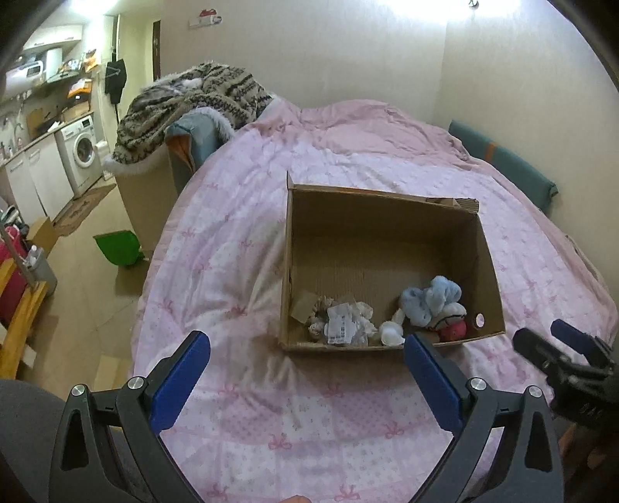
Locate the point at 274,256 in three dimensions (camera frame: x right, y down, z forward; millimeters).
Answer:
(-55, -11, 399)

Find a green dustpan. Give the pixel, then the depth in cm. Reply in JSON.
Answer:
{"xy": [117, 247], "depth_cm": 86.1}

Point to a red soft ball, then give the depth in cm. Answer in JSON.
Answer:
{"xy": [452, 330], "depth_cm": 28.3}

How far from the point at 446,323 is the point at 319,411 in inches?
8.05

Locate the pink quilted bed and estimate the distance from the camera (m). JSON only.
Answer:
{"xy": [270, 425], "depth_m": 0.216}

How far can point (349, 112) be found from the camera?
49.97 inches

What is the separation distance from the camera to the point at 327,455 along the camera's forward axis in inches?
7.61

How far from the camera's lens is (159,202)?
70.6cm

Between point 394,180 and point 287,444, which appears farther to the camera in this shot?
point 394,180

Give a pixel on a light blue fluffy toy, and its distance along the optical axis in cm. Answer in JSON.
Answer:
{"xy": [433, 300], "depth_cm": 27.0}

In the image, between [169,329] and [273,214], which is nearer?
[169,329]

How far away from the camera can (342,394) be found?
249 mm

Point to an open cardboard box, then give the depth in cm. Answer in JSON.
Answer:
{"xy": [387, 220], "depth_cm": 32.9}

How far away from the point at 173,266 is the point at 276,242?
0.606 feet

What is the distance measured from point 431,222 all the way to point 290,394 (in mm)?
306

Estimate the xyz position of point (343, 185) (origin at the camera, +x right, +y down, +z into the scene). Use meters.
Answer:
(0.103, -0.217, 0.638)

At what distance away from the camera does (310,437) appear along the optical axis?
20.9cm

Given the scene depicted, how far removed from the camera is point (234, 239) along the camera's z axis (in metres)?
0.41

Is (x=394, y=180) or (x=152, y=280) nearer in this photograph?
(x=152, y=280)

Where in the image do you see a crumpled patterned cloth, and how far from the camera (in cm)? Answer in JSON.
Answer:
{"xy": [317, 327], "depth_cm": 29.5}

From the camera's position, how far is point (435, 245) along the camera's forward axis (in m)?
0.38

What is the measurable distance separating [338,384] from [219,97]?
77.5cm

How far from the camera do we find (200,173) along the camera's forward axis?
0.47 meters
